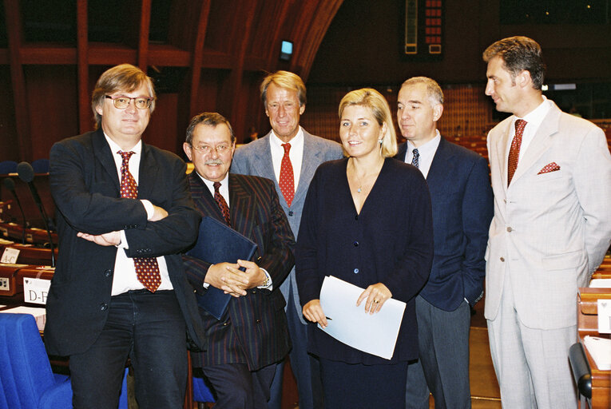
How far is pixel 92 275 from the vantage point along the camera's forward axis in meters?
2.06

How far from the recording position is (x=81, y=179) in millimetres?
2125

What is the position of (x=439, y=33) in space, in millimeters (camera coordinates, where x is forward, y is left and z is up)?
(14367, -3310, 4226)

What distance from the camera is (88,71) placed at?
333 inches

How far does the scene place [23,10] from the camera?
7.97m

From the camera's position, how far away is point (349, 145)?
2387mm

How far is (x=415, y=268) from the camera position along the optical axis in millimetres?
2283

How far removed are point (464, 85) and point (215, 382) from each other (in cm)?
1403

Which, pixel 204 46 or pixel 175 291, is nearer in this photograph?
pixel 175 291

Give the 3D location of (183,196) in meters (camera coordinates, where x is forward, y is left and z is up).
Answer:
(2.34, 0.49, 0.03)

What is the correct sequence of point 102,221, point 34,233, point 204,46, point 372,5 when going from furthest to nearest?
point 372,5
point 204,46
point 34,233
point 102,221

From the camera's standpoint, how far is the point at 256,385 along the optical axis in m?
2.54

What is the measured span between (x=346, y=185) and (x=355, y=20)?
42.4 ft

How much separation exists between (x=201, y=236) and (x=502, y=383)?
1448 millimetres

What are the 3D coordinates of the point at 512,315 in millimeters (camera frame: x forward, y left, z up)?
(2490, -884, -473)

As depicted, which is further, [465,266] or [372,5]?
[372,5]

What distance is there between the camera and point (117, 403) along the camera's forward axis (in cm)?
205

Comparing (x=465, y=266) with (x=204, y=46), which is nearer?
(x=465, y=266)

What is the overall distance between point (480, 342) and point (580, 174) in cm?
271

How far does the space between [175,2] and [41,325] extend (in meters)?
8.28

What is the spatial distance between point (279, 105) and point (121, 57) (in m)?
6.35

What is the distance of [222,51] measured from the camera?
34.8ft

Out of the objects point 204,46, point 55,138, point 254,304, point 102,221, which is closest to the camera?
point 102,221
